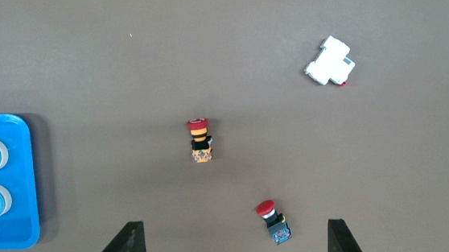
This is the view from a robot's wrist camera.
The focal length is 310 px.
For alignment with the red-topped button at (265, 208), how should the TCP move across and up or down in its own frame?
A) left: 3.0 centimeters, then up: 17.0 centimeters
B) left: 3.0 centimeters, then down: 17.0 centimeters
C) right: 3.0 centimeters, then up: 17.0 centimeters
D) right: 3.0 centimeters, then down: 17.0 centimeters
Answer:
D
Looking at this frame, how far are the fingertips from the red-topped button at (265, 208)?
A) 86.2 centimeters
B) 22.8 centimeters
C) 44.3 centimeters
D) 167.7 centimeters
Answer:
C
